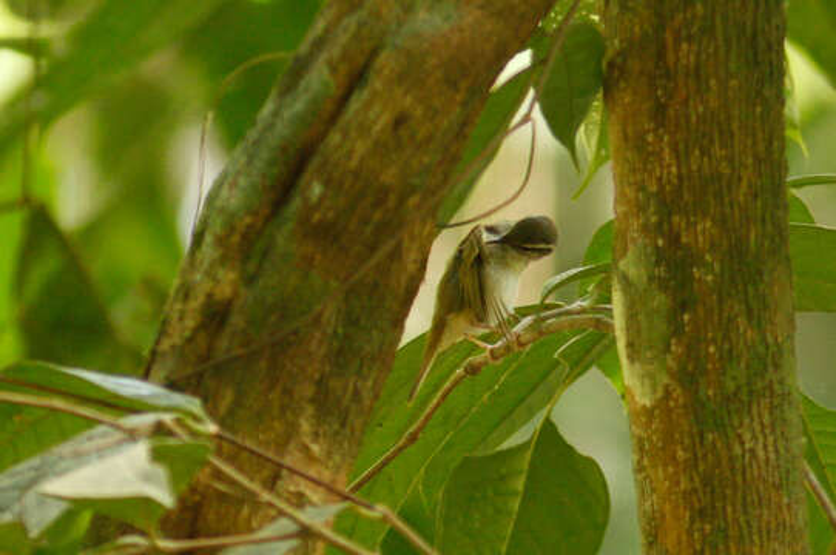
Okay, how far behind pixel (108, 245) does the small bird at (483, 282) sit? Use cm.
The camera's distance to the small bird at (483, 282) is greater than its distance to pixel (108, 245) by 33 centimeters.

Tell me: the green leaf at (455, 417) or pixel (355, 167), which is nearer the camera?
When the green leaf at (455, 417) and pixel (355, 167) are compared by distance to the camera, the closer is pixel (355, 167).

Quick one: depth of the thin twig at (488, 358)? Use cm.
The z-distance from the camera to the thin twig at (488, 358) is 72 centimeters.

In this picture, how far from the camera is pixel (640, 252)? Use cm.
The distance between the camera and pixel (640, 252) comes out to 63 centimeters.

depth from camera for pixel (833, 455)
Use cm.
Relative to the camera, pixel (833, 455) sits at a depth of 72 centimeters.

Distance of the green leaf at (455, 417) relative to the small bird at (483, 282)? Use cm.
Going straight from the small bird at (483, 282) to the green leaf at (455, 417) covers 12 centimeters.

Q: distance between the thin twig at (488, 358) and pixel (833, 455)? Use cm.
As the crow flies, the thin twig at (488, 358) to pixel (833, 455) is 16 centimeters.

